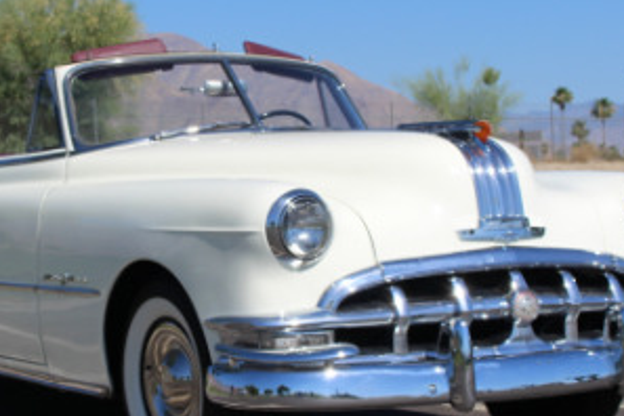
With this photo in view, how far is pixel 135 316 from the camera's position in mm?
5652

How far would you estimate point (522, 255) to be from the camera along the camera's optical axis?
5.39 metres

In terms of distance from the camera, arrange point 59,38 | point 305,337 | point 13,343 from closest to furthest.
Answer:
point 305,337 → point 13,343 → point 59,38

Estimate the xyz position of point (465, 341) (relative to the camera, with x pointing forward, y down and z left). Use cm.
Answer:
(510, 46, -53)

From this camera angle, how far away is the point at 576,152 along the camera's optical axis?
174 feet

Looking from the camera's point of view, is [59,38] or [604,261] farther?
[59,38]

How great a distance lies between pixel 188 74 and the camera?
280 inches

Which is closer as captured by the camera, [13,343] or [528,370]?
[528,370]

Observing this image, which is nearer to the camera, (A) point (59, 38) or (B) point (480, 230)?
(B) point (480, 230)

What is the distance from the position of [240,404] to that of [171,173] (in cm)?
134

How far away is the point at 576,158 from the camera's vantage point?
51997 millimetres

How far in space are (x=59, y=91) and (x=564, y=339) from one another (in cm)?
270

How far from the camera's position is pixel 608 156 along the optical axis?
173ft

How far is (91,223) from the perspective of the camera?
19.2ft

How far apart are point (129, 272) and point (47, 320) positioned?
2.00ft

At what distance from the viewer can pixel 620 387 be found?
5582 mm

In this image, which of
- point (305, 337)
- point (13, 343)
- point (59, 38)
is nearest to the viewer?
point (305, 337)

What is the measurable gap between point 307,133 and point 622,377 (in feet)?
5.42

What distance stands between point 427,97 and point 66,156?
4809 cm

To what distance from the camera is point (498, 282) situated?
5384 mm

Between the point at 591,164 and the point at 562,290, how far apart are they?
43795 millimetres

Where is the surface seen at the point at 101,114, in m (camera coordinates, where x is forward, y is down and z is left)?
(6.74, -0.43, 0.98)

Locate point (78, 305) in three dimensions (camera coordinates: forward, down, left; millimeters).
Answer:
(5884, 397, 945)
